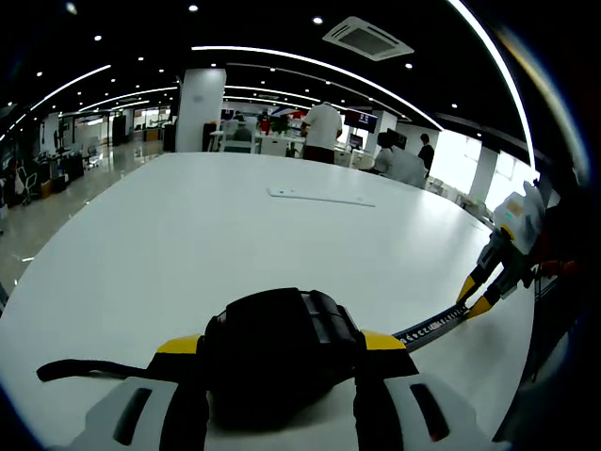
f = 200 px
Can you tell me which is farther away, pixel (431, 212) or pixel (374, 108)? Reply in plain English.
Answer:
The more distant is pixel (374, 108).
Can you tell me which is farther away, pixel (210, 115) or pixel (450, 212)? Reply in plain English.
Answer:
The more distant is pixel (210, 115).
Can you tell me which is farther away, pixel (187, 248) or pixel (310, 251)? Reply in plain English.
Answer:
The more distant is pixel (310, 251).
Say the depth of pixel (432, 130). Reply in plain English.
Answer:
Approximately 5052 mm.
Estimate how far pixel (187, 248) lies from pixel (431, 212) in the physical scene. Reply in plain English.
Answer:
About 735 mm, straight-line.
Judging from the image, how far is pixel (310, 251) from pixel (210, 115)? Reply in plain English.
Answer:
5342 mm
